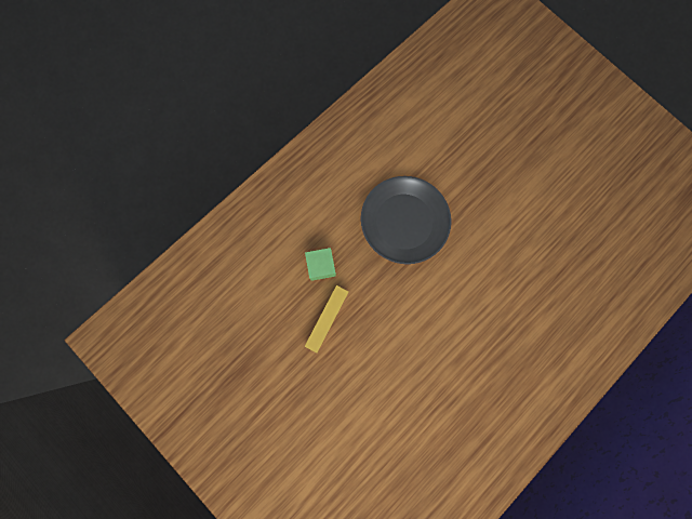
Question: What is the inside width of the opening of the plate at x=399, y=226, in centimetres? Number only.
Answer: 15.4

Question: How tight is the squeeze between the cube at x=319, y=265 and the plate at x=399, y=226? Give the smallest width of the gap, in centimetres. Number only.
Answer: 6.3

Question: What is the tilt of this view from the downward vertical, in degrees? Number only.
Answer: 9

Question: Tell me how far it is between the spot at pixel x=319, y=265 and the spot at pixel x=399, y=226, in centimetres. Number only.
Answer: 16.4

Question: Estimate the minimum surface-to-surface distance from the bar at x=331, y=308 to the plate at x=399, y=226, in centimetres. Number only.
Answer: 8.3

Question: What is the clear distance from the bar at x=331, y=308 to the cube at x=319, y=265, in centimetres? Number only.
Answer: 1.8

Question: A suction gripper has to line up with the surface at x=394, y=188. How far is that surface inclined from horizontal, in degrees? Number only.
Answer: 26

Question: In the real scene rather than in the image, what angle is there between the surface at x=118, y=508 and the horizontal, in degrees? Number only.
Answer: 90

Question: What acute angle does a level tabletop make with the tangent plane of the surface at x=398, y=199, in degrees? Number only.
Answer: 2

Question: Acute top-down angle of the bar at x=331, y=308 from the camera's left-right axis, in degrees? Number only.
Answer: 63

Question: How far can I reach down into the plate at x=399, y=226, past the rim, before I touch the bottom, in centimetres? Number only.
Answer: 1.4

